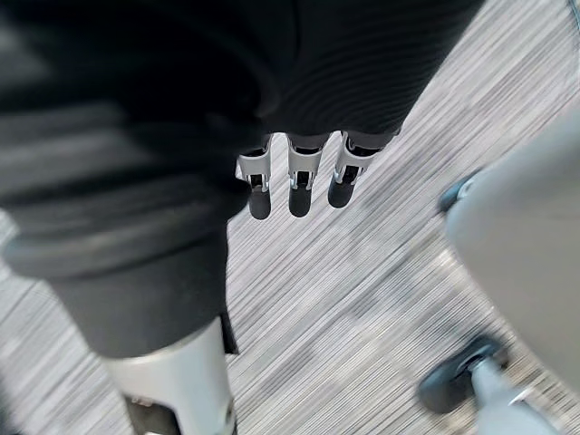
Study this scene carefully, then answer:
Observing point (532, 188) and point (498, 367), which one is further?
point (498, 367)

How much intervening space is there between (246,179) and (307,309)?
0.443 meters

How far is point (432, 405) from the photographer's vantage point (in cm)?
47.1

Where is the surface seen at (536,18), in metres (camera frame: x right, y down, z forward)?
(0.444, -0.367, 0.459)

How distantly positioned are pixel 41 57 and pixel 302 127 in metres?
0.053

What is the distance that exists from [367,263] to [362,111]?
0.473 meters

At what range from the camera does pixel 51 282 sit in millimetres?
51

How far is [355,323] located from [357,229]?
17.4 cm

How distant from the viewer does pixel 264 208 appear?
0.547ft

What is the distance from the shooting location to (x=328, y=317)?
20.67 inches

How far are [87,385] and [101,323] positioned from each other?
0.858m

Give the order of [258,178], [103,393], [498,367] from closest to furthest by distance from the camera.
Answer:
1. [258,178]
2. [498,367]
3. [103,393]

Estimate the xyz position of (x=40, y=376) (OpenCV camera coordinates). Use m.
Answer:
(-0.657, 0.402, 0.740)

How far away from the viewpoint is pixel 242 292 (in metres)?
0.578

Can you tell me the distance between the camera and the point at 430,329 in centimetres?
47.9

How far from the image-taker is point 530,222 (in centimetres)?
14.6

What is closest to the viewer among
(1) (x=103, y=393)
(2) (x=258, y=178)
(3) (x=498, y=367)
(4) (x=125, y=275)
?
(4) (x=125, y=275)

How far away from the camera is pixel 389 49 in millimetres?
50

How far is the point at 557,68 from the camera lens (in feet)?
1.470

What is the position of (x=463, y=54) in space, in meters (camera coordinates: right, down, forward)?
(0.326, -0.312, 0.487)

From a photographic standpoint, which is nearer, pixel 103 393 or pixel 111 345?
pixel 111 345

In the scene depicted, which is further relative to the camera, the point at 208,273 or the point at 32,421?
the point at 32,421

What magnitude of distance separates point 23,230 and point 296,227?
1.682 feet
